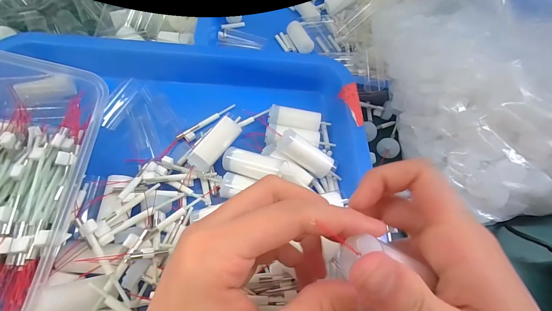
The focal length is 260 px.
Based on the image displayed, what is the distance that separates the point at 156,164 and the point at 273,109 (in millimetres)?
111

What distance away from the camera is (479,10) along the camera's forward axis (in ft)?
1.001

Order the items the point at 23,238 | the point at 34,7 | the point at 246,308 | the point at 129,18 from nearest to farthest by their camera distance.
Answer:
the point at 246,308, the point at 23,238, the point at 129,18, the point at 34,7

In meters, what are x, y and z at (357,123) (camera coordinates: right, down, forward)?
(0.073, -0.028, 0.235)

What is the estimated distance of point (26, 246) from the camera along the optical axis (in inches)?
5.79

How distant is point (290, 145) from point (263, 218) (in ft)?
0.378

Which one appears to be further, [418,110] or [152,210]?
[418,110]

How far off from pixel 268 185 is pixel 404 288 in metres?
0.072

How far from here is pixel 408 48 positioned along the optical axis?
0.258m

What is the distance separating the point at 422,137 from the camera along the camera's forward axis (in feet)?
0.785

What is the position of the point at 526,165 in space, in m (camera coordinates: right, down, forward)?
(0.188, 0.007, 0.199)

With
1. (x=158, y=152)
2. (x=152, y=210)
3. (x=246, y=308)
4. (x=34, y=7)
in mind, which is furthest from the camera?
(x=34, y=7)

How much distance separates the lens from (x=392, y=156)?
26.8 cm

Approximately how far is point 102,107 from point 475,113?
314 mm

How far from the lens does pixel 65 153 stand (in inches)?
6.91

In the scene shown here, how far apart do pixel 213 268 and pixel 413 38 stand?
280mm

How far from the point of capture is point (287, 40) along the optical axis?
0.334 m

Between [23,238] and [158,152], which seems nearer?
[23,238]

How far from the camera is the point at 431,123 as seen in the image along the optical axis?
0.235 meters

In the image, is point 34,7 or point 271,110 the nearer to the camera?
point 271,110

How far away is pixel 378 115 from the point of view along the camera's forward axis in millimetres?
306

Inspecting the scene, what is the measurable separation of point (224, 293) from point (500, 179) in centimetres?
22.0

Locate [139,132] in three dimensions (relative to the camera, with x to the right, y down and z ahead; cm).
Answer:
(-11.8, -2.0, 22.9)
